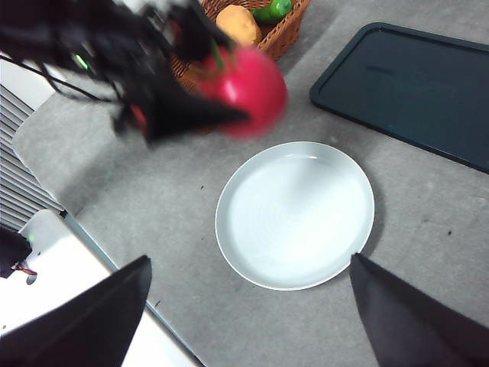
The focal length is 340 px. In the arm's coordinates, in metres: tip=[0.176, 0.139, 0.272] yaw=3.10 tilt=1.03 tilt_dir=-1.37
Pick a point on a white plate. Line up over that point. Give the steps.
White plate: pixel (294, 213)
Going straight down, the gripper lands at: (351, 363)
Offset right in the image ≈ -0.038 m
Offset up in the image ≈ 0.155 m
Image right, in the arm's axes = (cos(yaw), sin(yaw)) = (cos(3.10), sin(3.10)) = (-0.999, 0.042)
Image up, in the arm's axes = (-sin(yaw), cos(yaw)) = (-0.042, -0.999)
Move = offset right × image right + offset up × image up = -0.038 × (-0.999, 0.042) + 0.155 × (-0.042, -0.999) = (0.031, -0.156) m
New position = tip + move = (0.176, 0.139) + (0.031, -0.156) = (0.207, -0.017) m
Length of the move = √(0.031² + (-0.156)²) = 0.159 m
Lined up before moving (within 0.02 m)? 0.159 ≥ 0.02, so no
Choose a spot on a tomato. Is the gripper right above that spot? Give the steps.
Tomato: pixel (248, 84)
Going straight down, the gripper lands at: (351, 363)
Offset right in the image ≈ -0.024 m
Offset up in the image ≈ 0.169 m
Image right, in the arm's axes = (cos(yaw), sin(yaw)) = (cos(3.10), sin(3.10)) = (-0.999, 0.042)
Image up, in the arm's axes = (-sin(yaw), cos(yaw)) = (-0.042, -0.999)
Move = offset right × image right + offset up × image up = -0.024 × (-0.999, 0.042) + 0.169 × (-0.042, -0.999) = (0.017, -0.170) m
New position = tip + move = (0.176, 0.139) + (0.017, -0.170) = (0.193, -0.031) m
Length of the move = √(0.017² + (-0.170)²) = 0.171 m
Lined up (within 0.02 m)? 0.171 ≥ 0.02, so no
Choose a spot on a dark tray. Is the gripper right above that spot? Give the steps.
Dark tray: pixel (415, 86)
Going straight down, the gripper lands at: (351, 363)
Offset right in the image ≈ 0.129 m
Offset up in the image ≈ 0.302 m
Image right, in the arm's axes = (cos(yaw), sin(yaw)) = (cos(3.10), sin(3.10)) = (-0.999, 0.042)
Image up, in the arm's axes = (-sin(yaw), cos(yaw)) = (-0.042, -0.999)
Move = offset right × image right + offset up × image up = 0.129 × (-0.999, 0.042) + 0.302 × (-0.042, -0.999) = (-0.142, -0.296) m
New position = tip + move = (0.176, 0.139) + (-0.142, -0.296) = (0.034, -0.157) m
Length of the move = √((-0.142)² + (-0.296)²) = 0.328 m
Lined up (within 0.02 m)? 0.328 ≥ 0.02, so no
